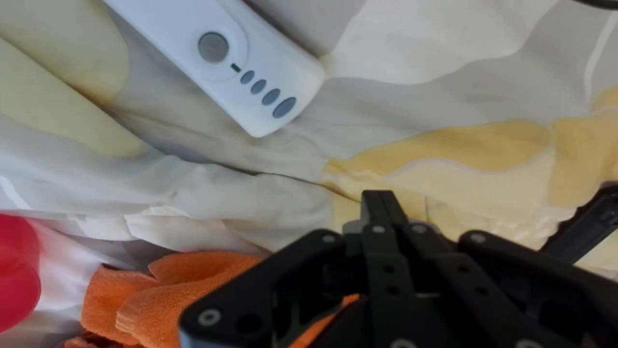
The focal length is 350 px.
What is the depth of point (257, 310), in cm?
8.9
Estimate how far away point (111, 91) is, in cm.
19.7
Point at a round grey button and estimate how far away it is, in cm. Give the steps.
Position in the image: (212, 47)
Endpoints: (204, 59), (221, 34)
Apparent span = √((221 − 204)² + (59 − 34)²) = 30 px
True span ≈ 1.5 cm
Depth = focal length × true span / apparent span = 350 × 1.5 / 30 = 17.5 cm
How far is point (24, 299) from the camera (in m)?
0.263
